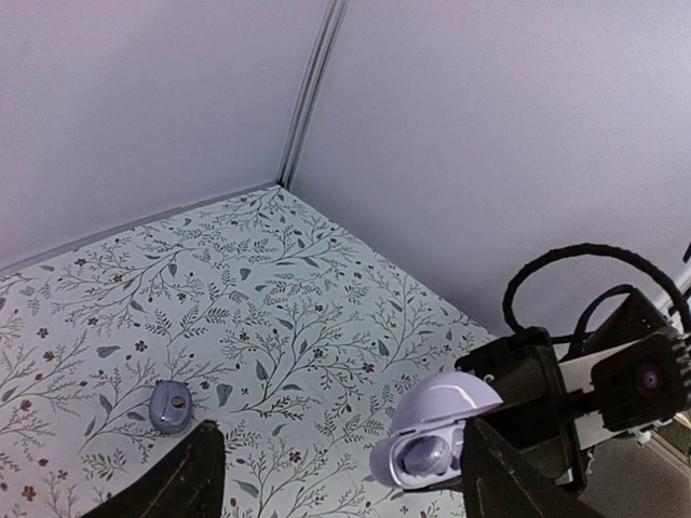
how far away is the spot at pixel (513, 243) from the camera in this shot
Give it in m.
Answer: 0.650
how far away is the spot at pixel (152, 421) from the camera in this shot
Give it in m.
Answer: 0.331
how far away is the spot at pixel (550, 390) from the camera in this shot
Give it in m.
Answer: 0.155
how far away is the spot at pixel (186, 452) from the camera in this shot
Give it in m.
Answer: 0.072
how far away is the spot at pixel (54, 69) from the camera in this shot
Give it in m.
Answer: 0.341
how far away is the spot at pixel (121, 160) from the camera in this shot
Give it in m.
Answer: 0.516
